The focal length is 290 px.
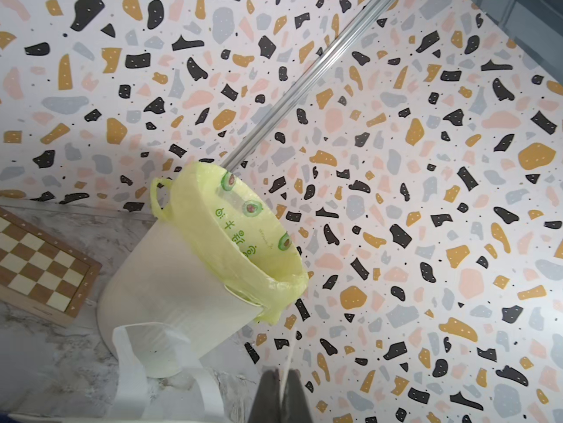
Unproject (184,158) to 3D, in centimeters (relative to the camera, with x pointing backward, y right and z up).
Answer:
(-75.8, -24.8, 12.6)

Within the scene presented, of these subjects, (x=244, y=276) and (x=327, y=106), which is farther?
(x=327, y=106)

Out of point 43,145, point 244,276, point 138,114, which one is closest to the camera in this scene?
point 244,276

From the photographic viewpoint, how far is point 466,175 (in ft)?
2.186

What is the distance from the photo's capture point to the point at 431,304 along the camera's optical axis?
2.163 feet

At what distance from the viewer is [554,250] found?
59.4 cm

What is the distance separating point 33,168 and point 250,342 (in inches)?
24.04

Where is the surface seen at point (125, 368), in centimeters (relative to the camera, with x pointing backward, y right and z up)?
(-22.8, -12.2, -11.5)

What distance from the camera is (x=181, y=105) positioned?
2.069ft

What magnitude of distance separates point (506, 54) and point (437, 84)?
0.144 m

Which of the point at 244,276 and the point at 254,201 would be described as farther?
the point at 254,201

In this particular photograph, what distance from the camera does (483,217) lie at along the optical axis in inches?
25.45

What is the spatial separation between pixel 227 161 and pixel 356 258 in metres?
0.440

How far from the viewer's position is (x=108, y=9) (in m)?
0.431

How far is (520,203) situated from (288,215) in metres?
0.525

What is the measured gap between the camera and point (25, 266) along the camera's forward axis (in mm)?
438

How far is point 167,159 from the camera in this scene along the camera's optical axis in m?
0.723
